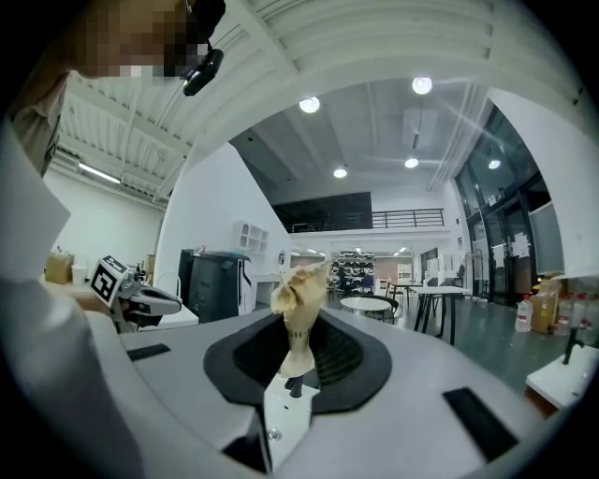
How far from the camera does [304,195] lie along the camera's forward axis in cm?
778.6

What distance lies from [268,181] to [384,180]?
21.168 ft

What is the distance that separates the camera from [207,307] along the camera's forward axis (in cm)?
123.7

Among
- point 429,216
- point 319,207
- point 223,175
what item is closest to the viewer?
point 223,175

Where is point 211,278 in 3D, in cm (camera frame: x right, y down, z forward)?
(-94.8, 42.9, 130.6)

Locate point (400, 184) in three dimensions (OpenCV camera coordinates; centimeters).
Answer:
(464.5, -251.5, 571.7)

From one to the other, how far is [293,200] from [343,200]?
2803 millimetres

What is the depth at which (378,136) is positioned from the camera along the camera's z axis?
14.446ft

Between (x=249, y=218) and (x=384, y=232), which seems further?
(x=384, y=232)

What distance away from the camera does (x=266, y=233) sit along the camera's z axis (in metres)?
3.784

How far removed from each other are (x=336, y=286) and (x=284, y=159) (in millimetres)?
6391

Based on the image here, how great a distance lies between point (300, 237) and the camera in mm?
7228

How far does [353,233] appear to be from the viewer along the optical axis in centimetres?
611.0

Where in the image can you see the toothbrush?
(299, 299)

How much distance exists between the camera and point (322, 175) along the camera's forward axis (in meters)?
7.493

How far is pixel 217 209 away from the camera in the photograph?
260.5 cm

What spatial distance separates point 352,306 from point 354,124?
5901mm
